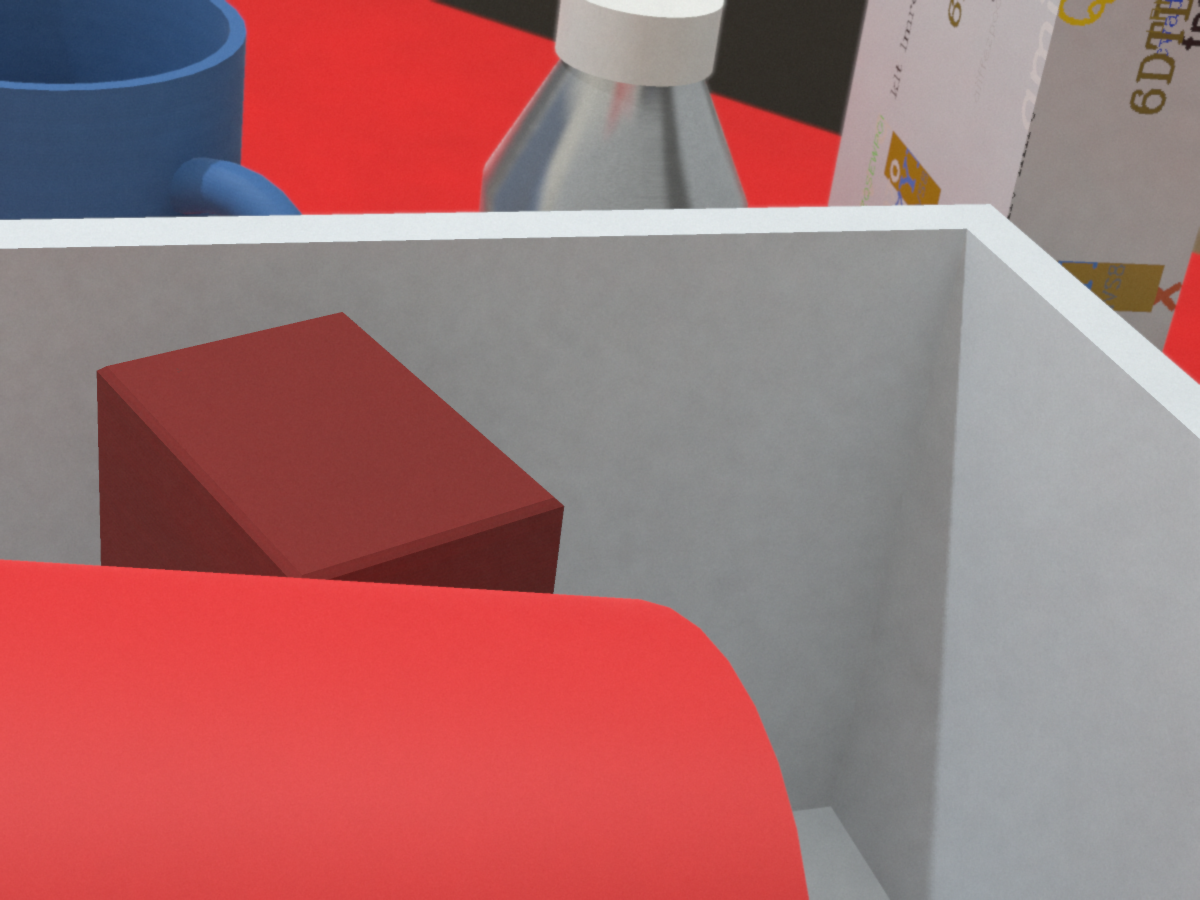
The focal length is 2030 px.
The spot at [489, 462] is how far from the camera in mm? Answer: about 234 mm
Does the gap between the lens and the spot at [1149, 520] exceed 100 mm? Return a boolean. Answer: true
Not the pixel distance, the real one: how far is the spot at [489, 462] from the spot at [1073, 222] in mm? Answer: about 167 mm
farther from camera: the spot at [100, 229] or the spot at [786, 77]? Answer: the spot at [786, 77]
